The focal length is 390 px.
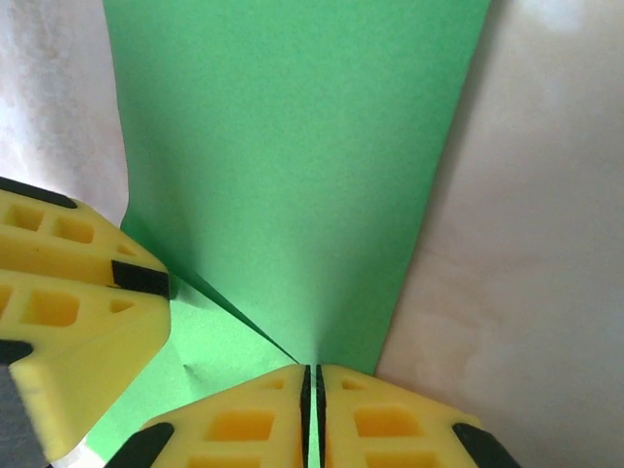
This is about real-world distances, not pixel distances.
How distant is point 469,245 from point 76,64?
13.5cm

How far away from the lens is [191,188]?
106 millimetres

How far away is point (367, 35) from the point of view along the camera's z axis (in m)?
0.065

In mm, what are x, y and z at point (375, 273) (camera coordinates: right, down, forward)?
(13, 7, 78)

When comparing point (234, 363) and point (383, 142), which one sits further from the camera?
point (234, 363)

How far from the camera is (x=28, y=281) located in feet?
0.274

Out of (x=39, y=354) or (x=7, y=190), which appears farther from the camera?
(x=7, y=190)

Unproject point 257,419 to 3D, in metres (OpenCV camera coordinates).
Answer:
(-0.010, 0.033, 0.070)

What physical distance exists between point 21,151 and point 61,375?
0.151 m

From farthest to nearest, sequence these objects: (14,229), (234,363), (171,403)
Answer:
(171,403) → (234,363) → (14,229)

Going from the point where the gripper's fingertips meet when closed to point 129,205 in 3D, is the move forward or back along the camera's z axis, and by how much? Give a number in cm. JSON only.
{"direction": "forward", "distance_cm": 3.7}

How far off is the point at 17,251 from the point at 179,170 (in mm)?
44

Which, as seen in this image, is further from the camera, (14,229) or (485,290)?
(14,229)

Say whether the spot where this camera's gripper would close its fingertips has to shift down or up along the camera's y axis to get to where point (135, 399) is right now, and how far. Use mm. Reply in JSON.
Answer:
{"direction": "down", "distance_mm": 33}

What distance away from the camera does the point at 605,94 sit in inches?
1.92

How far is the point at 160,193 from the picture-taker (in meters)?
0.117

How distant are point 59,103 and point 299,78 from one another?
0.114 meters

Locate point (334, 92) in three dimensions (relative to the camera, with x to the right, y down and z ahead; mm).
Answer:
(4, -27, 72)

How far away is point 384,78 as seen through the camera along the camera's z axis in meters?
0.065

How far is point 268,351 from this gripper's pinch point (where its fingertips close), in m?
0.017

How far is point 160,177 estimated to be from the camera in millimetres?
114

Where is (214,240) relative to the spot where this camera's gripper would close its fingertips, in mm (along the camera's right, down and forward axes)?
(-28, -35, 13)

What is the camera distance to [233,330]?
4.36 inches

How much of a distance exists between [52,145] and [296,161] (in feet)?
0.422

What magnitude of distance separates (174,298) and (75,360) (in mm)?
49

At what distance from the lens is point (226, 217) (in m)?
0.101

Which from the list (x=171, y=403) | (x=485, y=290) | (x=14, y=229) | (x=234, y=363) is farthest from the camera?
(x=171, y=403)
